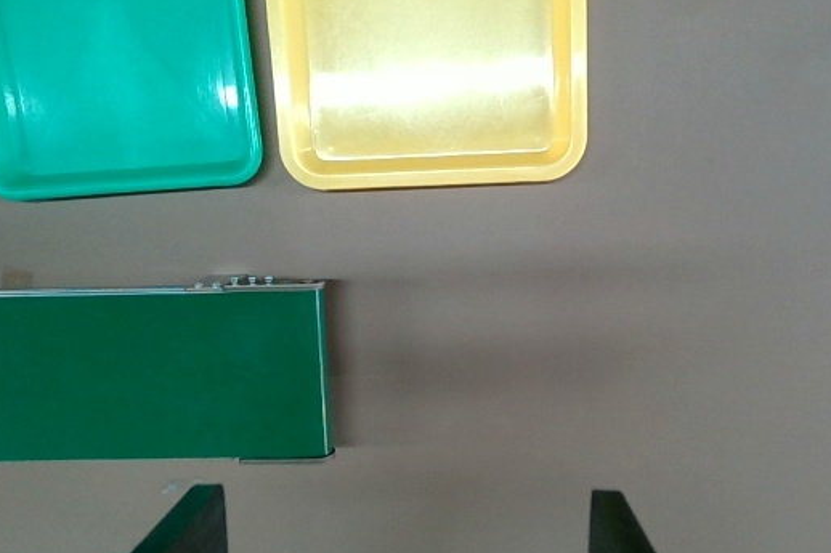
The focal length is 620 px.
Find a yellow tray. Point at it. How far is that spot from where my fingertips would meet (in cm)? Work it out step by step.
Where the fingertips would meet: pixel (413, 504), depth ~ 16.4 cm
Yellow tray: pixel (422, 42), depth ~ 54.3 cm
Ahead = object depth - fingertip depth = 54.3 - 16.4 = 37.9 cm
Right of the fingertips ~ -1.7 cm
Down from the fingertips ~ -26.6 cm
Distance = sqrt(ahead**2 + right**2 + down**2) = sqrt(37.9**2 + (-1.7)**2 + (-26.6)**2) = 46.3 cm
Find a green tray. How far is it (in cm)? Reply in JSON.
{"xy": [98, 42], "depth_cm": 54.3}
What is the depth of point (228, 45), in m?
0.542
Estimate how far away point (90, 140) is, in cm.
55.9
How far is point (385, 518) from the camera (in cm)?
62.8
